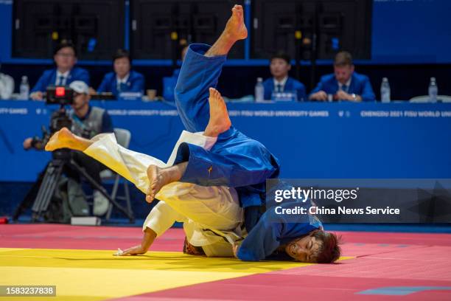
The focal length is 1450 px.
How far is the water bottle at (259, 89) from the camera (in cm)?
1639.8
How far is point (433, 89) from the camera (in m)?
15.682
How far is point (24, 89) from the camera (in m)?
16.827
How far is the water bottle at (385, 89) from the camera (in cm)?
1625.5
